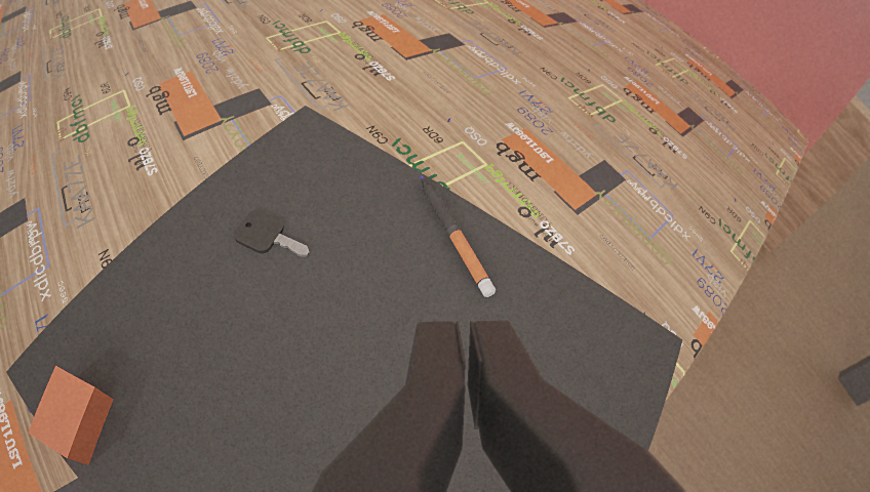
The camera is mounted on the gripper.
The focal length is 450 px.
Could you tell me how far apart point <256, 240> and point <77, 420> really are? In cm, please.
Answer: 14.3
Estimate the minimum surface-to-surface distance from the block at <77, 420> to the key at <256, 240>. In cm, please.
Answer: 11.6
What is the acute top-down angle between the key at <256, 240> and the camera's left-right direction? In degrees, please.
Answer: 20
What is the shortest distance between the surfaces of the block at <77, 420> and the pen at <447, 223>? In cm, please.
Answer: 21.4
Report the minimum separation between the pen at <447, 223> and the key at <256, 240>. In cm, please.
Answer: 8.4
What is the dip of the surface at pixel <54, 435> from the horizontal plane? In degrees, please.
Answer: 0
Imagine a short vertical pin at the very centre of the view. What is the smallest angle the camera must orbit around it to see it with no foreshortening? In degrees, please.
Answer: 54
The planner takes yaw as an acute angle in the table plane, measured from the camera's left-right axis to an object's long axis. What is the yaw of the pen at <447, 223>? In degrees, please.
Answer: 63
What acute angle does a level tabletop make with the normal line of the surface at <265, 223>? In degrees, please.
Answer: 90
